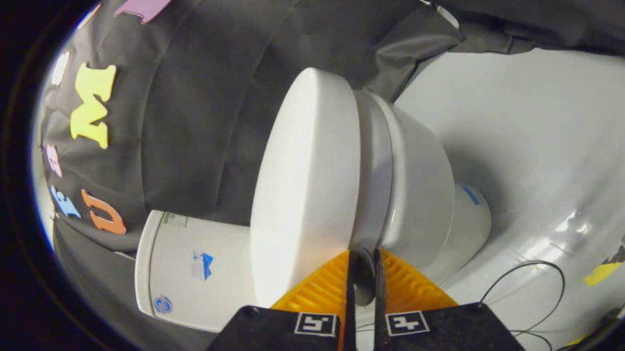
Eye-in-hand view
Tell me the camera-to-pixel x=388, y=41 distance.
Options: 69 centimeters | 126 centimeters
69 centimeters

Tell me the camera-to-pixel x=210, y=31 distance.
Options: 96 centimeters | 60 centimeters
60 centimeters

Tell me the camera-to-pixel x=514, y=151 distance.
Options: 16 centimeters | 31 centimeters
31 centimeters

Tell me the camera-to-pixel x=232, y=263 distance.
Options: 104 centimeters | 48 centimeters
48 centimeters

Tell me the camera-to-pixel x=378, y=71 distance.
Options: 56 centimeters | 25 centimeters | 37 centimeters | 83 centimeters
83 centimeters

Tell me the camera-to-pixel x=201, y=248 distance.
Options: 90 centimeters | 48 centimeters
48 centimeters

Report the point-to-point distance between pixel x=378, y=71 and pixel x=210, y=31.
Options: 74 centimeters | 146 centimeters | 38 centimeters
74 centimeters

